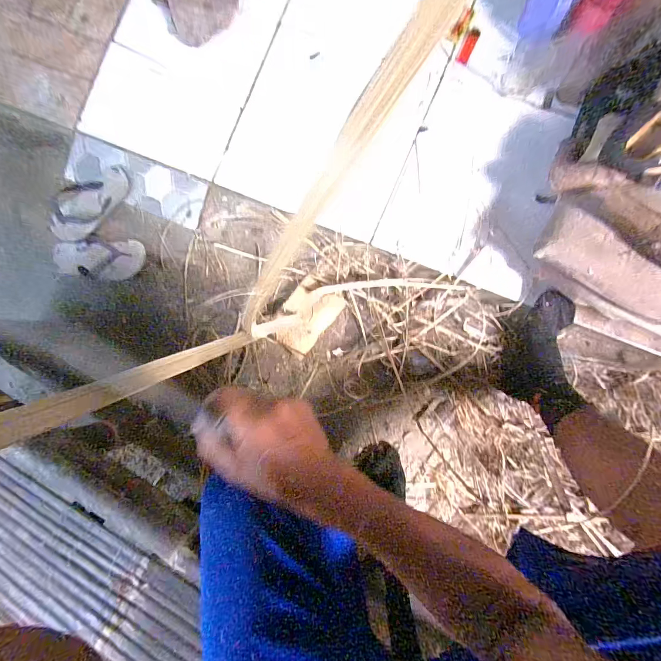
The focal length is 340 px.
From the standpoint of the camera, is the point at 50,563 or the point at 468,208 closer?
the point at 50,563

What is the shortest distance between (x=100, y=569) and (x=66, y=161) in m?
0.920

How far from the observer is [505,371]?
0.732m

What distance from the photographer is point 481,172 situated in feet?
2.346

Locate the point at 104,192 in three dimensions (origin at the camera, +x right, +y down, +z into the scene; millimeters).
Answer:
(-562, -342, 852)

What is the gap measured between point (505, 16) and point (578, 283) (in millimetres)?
572

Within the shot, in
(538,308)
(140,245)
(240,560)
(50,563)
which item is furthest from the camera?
(140,245)

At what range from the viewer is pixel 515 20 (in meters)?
0.693

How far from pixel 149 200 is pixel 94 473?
2.066 feet

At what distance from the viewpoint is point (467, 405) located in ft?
2.470

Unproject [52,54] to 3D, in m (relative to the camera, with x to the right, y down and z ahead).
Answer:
(-0.708, -0.702, 0.874)

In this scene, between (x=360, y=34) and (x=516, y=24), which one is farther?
(x=360, y=34)

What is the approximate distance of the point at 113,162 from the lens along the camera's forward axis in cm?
83.7

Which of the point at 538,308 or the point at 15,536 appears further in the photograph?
the point at 538,308

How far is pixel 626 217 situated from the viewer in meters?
0.532

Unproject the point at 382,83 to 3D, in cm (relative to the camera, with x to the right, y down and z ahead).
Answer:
(11.5, -54.9, 76.2)

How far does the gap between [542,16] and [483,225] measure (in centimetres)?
37.3

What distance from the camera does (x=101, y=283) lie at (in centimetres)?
86.4

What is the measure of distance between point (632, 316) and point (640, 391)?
0.177 metres

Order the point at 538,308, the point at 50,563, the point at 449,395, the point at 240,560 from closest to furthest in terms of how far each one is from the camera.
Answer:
the point at 240,560 < the point at 50,563 < the point at 538,308 < the point at 449,395

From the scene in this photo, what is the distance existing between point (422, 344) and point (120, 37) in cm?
105.1

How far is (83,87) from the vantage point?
0.855 metres

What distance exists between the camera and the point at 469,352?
0.750 meters
